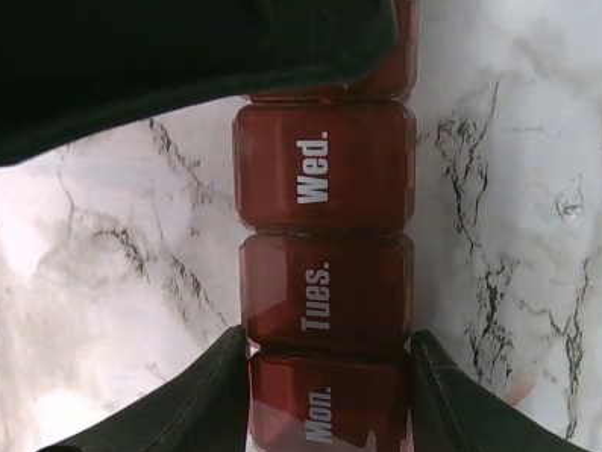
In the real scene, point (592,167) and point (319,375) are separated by 0.078 m, point to point.
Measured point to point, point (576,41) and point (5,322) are 0.186 m apart.
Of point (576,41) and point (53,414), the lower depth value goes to point (576,41).
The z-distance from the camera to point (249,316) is 0.140 m.
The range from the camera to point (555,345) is 0.139 m.
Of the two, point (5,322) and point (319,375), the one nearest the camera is point (319,375).
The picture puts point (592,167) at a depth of 0.130 m.
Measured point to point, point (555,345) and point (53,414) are 0.160 m apart.
